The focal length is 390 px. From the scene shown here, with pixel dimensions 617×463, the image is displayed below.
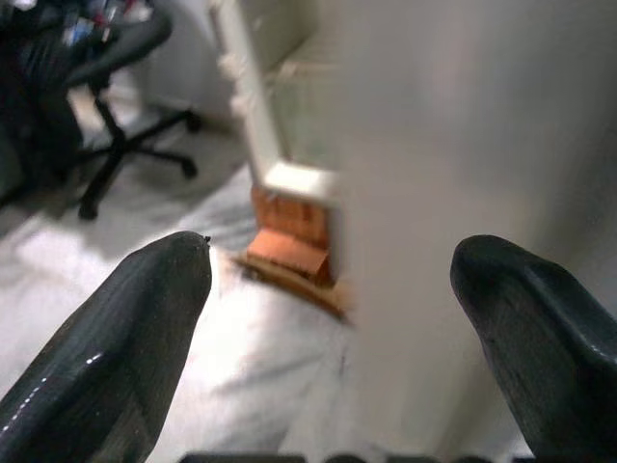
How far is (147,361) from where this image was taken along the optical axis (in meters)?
0.067

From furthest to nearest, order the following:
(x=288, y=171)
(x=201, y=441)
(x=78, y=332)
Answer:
1. (x=288, y=171)
2. (x=201, y=441)
3. (x=78, y=332)

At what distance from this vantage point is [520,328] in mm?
74

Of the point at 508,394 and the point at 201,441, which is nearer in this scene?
the point at 508,394

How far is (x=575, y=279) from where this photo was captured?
0.235 ft

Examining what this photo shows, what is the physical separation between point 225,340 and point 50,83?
0.760m

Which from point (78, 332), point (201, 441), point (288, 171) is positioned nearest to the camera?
point (78, 332)

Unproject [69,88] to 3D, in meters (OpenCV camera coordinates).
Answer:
(-0.610, -0.368, 0.991)

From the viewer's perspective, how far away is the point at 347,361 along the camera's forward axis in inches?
34.86

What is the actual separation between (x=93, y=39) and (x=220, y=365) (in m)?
0.883

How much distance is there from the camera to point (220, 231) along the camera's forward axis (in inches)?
47.04

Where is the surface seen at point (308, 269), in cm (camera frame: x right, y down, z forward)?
(-0.2, 9.2, 97.3)

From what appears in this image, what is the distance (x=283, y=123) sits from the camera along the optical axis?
89.0cm

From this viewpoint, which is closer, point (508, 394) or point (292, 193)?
point (508, 394)

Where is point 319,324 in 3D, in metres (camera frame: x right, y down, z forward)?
(0.023, 0.222, 0.947)

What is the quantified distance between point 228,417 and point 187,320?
84.5 centimetres

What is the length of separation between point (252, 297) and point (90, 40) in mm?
777

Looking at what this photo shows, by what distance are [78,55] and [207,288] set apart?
113.7 centimetres

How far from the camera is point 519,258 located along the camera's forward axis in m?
0.079

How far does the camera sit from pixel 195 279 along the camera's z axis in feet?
0.304

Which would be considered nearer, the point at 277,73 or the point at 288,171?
the point at 277,73

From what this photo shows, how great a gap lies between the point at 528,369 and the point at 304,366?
2.830ft

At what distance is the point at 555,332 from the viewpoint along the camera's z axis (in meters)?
0.064
